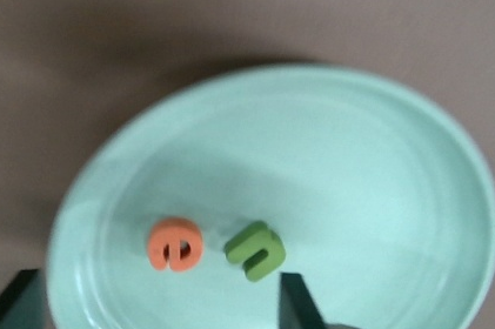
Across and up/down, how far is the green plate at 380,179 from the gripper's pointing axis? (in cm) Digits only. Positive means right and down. [+9.7, -2.8]
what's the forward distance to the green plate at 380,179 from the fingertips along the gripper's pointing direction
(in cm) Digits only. 4.8
